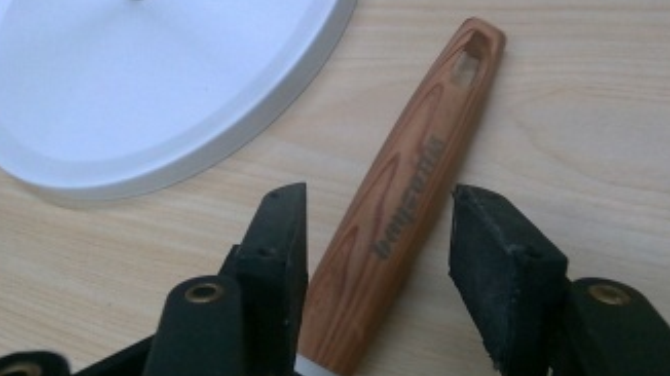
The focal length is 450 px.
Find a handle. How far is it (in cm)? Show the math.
Position in the image: (401, 208)
Edges: (307, 375), (492, 27)
Apparent span = sqrt((492 - 307)**2 + (375 - 27)**2) = 394 px
Physical span ~ 12.0 cm
Distance from the camera = focal length * physical span / apparent span = 450 * 12.0 / 394 = 13.7 cm
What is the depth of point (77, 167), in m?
0.180
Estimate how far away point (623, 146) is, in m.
0.132
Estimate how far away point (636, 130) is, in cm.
13.2
